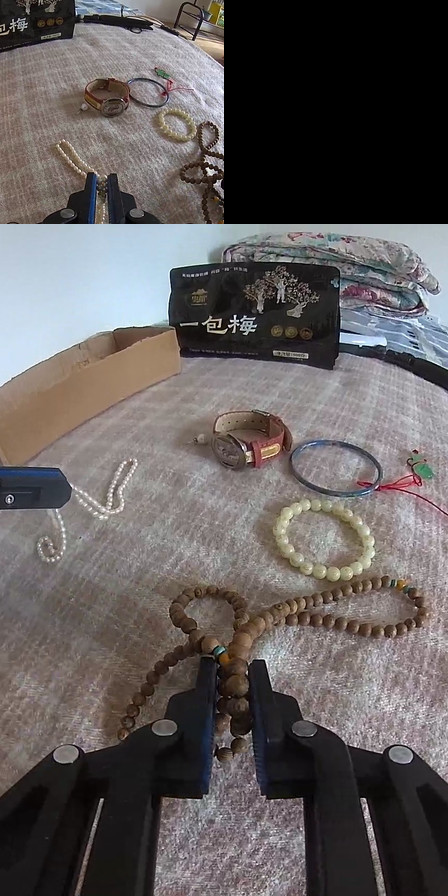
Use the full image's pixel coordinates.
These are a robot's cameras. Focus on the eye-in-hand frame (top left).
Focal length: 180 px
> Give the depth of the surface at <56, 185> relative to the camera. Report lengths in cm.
Estimated at 15.4 cm.
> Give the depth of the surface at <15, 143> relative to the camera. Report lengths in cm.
Estimated at 17.6 cm.
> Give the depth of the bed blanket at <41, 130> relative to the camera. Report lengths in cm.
Estimated at 19.5 cm.
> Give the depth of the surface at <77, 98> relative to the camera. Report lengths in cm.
Estimated at 24.2 cm.
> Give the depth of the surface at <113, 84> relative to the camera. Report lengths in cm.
Estimated at 25.6 cm.
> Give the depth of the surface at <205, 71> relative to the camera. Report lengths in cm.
Estimated at 39.1 cm.
